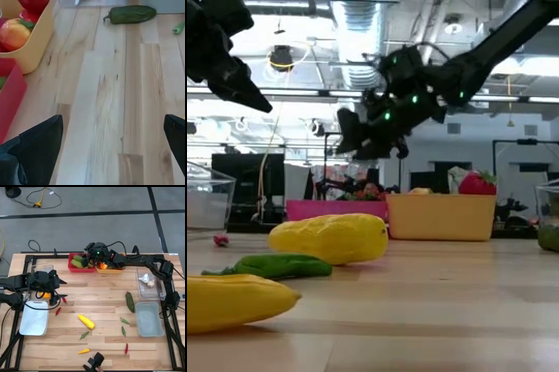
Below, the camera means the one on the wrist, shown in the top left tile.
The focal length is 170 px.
What move in the plane normal to the approach direction makes the tool tip face the yellow bin seen at column 37, row 51 head-on?
(a) 0.15 metres right; 0.02 metres up
(b) 0.15 metres left; 0.02 metres up
Answer:
(b)
Please tell me the depth of the yellow bin seen at column 37, row 51 as seen from the camera.
(a) 1.15 metres
(b) 0.65 metres
(c) 0.37 metres
Answer:
(c)
